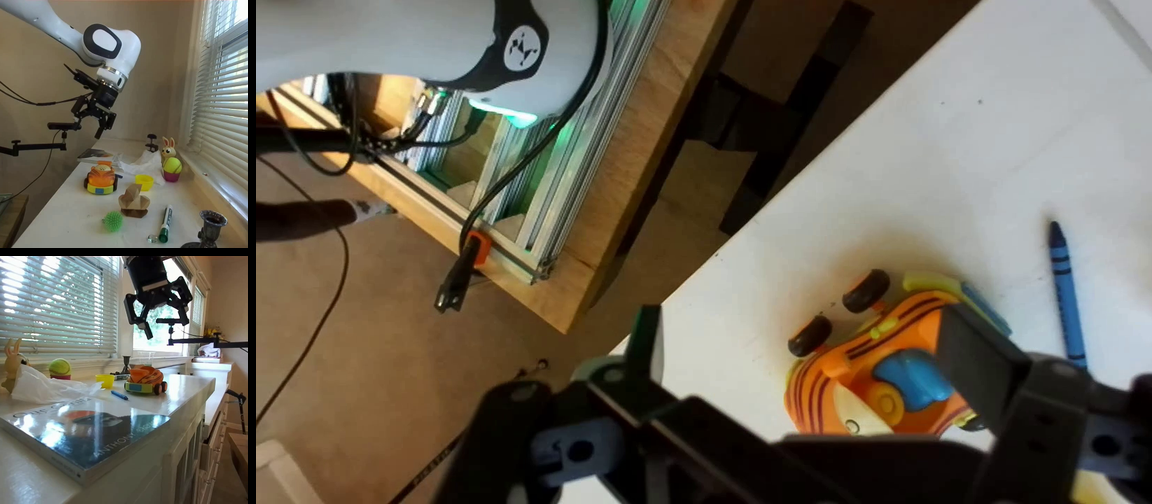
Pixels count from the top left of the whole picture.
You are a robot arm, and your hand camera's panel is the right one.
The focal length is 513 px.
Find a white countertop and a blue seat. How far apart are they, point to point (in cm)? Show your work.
White countertop: at (969, 161), depth ≈ 26.4 cm
Blue seat: at (913, 379), depth ≈ 25.3 cm
Difference in the image plane ≈ 11.5 cm
Depth difference = 26.4 - 25.3 = 1.1 cm
Straight-line distance = sqrt(difference in the image plane^2 + depth difference^2) = sqrt(11.5^2 + 1.1^2) = 11.6 cm
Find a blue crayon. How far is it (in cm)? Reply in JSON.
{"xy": [1068, 297], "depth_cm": 25.8}
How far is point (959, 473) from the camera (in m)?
0.087
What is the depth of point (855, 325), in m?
0.301
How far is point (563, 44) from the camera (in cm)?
43.3
